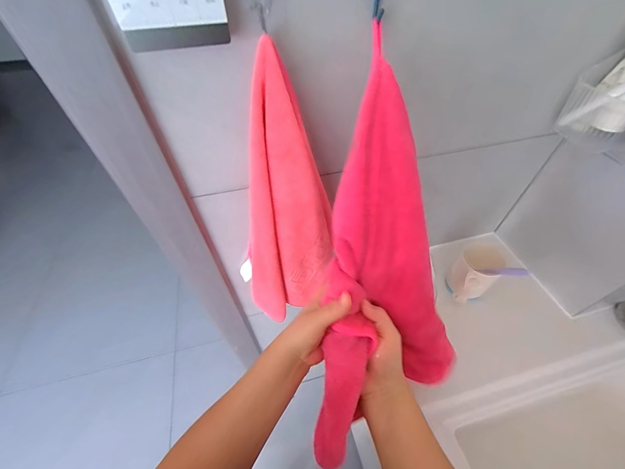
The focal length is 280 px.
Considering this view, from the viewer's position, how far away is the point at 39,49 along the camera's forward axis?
0.220m

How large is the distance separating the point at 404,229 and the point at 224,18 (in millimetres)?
257

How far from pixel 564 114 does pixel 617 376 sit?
0.630 meters

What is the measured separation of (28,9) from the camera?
0.202m

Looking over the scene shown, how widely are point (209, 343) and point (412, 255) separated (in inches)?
63.58

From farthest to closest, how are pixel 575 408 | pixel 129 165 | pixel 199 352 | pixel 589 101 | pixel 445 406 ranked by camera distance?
1. pixel 199 352
2. pixel 575 408
3. pixel 445 406
4. pixel 589 101
5. pixel 129 165

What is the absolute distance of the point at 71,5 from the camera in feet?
0.701

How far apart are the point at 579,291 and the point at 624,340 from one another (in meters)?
0.123

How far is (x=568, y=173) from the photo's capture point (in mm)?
506

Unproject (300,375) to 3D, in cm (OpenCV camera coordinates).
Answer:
(-1.5, 17.3, 34.3)

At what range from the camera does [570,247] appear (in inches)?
21.28

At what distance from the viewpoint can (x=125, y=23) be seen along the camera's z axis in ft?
0.722

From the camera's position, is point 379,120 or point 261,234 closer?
point 379,120

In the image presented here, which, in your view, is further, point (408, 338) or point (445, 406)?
point (445, 406)

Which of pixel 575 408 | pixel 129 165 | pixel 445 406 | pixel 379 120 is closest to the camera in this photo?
pixel 379 120

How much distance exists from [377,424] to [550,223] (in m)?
0.536

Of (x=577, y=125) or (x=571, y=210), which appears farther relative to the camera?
(x=571, y=210)

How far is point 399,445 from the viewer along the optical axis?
0.293m

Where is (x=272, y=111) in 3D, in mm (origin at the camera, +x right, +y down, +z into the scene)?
(-43, -130, 294)

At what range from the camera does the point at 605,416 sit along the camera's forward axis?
649mm

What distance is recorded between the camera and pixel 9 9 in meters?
0.198

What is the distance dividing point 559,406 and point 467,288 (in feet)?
1.660

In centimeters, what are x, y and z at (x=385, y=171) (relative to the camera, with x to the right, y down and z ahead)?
(7.5, -6.5, 28.9)
